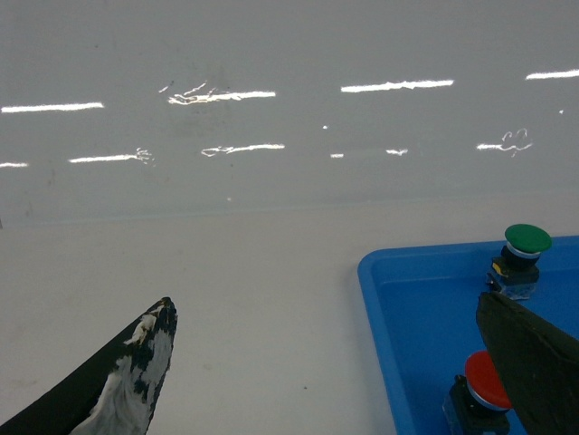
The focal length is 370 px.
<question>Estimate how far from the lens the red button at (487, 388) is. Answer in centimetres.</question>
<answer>Roughly 22.6 cm.</answer>
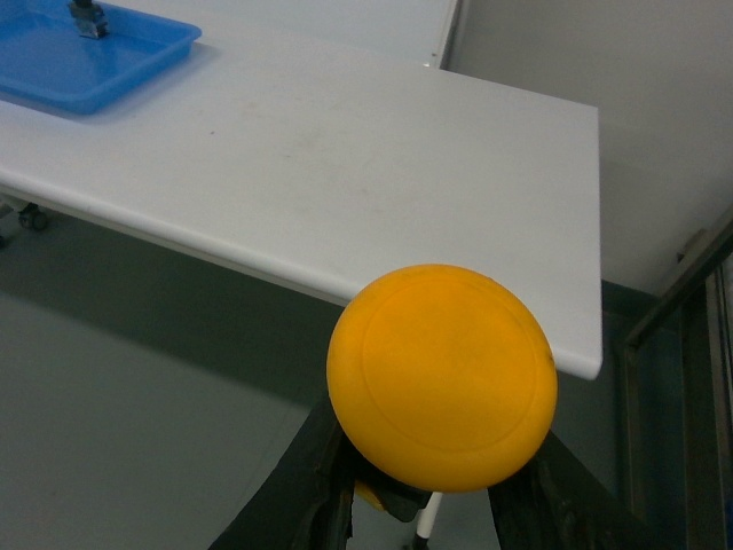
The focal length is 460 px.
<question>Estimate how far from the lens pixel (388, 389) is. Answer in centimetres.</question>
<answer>Roughly 6.9 cm.</answer>
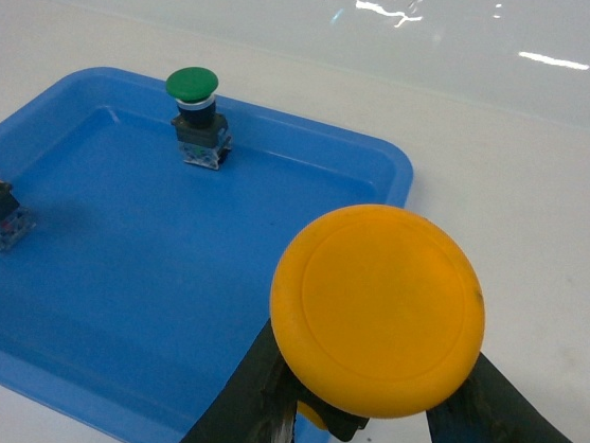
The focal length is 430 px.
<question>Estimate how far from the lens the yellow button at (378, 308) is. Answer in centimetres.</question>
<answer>Roughly 7.0 cm.</answer>
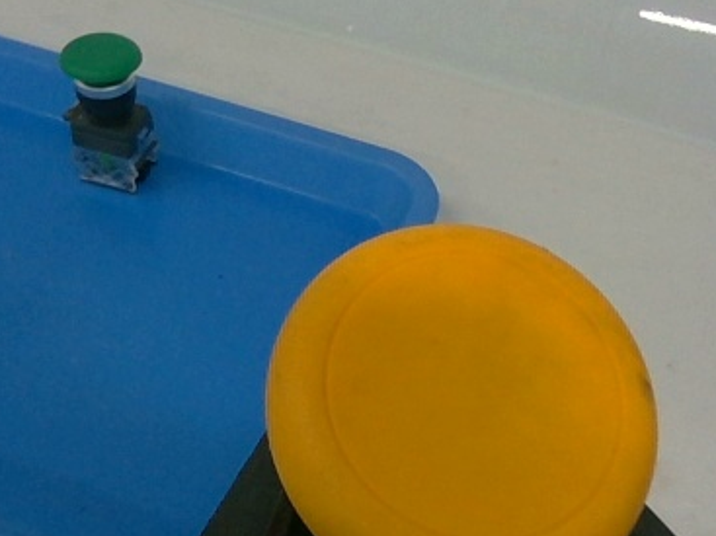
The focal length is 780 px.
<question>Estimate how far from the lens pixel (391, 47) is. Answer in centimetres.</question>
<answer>Roughly 54.4 cm.</answer>
